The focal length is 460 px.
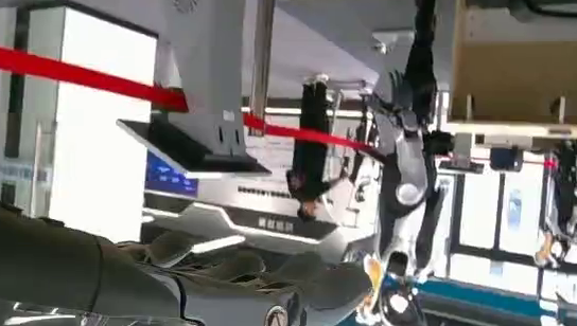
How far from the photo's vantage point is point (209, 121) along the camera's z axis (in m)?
1.359

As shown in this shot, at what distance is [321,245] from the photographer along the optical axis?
7.726m

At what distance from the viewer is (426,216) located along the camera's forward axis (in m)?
1.927

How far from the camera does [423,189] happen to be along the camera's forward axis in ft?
5.899
